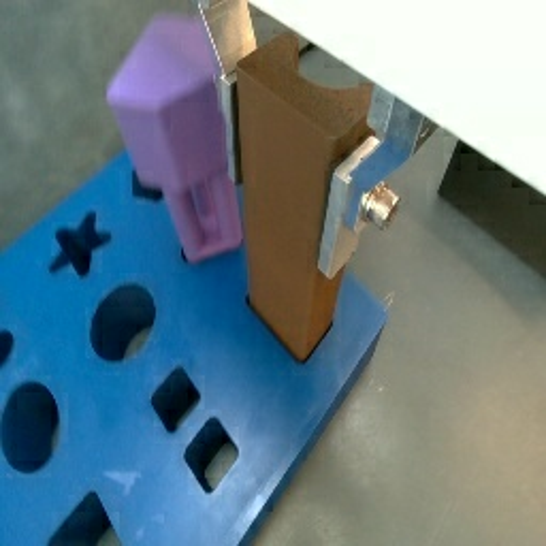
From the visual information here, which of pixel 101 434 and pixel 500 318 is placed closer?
pixel 101 434

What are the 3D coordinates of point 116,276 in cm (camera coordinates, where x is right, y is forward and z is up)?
(-10.5, 23.2, 0.0)

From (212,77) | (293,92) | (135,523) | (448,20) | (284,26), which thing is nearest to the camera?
(448,20)

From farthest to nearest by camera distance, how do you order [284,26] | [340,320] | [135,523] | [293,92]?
1. [284,26]
2. [340,320]
3. [135,523]
4. [293,92]

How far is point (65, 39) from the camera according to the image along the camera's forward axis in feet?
0.962

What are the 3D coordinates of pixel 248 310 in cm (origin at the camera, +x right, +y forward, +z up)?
(-1.2, 21.4, -1.7)

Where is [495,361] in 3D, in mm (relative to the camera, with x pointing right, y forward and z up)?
(167, 241, -47)

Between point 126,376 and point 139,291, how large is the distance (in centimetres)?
4.9

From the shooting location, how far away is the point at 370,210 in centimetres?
11.0

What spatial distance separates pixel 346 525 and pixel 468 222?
216 millimetres

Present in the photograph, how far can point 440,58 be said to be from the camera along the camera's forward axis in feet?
0.216

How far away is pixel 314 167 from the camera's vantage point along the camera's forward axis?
114 mm

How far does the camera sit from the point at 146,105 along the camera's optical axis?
14.4 cm

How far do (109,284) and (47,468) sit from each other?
0.089 meters

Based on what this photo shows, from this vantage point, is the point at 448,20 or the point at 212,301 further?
the point at 212,301

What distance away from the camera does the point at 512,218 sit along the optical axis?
0.263 metres

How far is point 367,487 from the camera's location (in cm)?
21.3

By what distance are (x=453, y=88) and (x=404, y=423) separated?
0.657ft

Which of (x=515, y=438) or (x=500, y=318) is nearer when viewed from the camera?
(x=515, y=438)

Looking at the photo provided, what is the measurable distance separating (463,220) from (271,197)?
0.756ft

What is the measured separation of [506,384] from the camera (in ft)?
0.766

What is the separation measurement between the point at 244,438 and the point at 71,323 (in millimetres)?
129

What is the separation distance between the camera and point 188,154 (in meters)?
0.165
